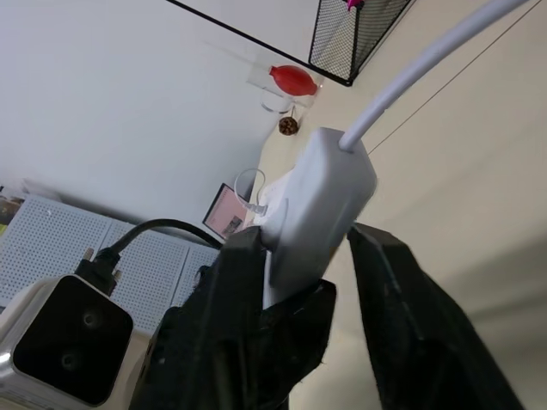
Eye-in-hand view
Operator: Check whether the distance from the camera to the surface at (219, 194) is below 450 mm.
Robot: nope
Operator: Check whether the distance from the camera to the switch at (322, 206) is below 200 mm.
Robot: yep
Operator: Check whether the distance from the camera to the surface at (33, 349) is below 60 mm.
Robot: nope
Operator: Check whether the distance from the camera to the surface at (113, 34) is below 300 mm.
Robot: nope
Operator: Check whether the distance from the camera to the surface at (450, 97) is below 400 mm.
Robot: yep
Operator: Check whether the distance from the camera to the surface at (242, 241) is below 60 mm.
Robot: nope
